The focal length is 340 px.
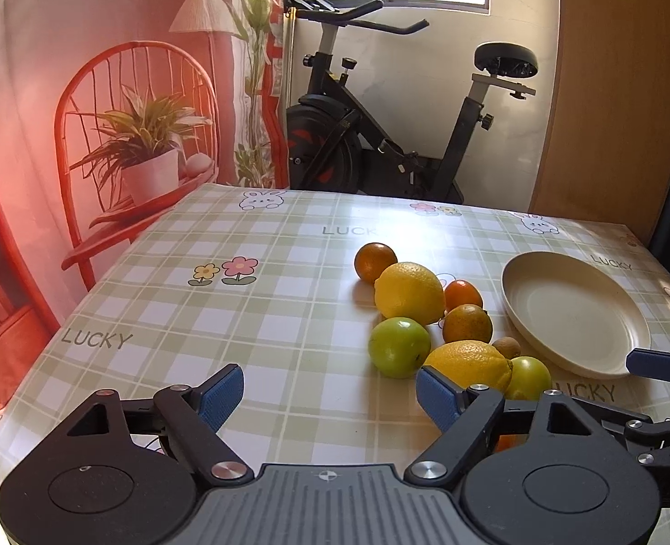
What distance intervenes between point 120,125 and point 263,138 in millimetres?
631

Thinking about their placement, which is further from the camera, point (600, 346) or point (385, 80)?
point (385, 80)

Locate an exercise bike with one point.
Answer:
(381, 133)

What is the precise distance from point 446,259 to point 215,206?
355 mm

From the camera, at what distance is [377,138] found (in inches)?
44.26

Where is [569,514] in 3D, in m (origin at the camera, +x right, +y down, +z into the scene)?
(0.042, 0.041, 0.037)

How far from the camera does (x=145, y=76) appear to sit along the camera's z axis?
49.7 cm

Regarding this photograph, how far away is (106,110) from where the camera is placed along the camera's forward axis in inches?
17.70

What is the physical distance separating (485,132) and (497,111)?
0.359ft

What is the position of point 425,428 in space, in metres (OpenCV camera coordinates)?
(0.064, 0.109, 0.215)

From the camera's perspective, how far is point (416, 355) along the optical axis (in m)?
0.234

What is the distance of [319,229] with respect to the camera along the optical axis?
44.7cm

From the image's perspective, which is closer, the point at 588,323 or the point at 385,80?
the point at 588,323

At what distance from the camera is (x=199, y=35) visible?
573mm

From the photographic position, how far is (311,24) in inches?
49.23

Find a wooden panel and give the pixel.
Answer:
(608,120)

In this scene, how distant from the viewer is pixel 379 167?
47.17 inches

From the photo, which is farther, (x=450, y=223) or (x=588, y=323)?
(x=450, y=223)

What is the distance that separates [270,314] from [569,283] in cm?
34.9
